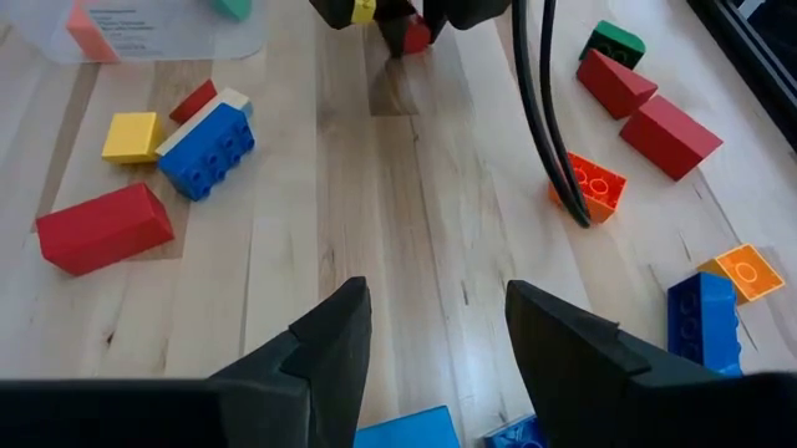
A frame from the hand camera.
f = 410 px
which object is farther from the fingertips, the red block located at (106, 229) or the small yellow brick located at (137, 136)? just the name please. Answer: small yellow brick
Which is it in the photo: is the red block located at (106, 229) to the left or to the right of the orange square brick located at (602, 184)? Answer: left
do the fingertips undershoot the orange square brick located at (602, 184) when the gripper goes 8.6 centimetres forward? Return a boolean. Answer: True
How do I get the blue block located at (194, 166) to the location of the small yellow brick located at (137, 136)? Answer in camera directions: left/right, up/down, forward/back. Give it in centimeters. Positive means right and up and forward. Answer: (-5.0, 2.4, 1.8)
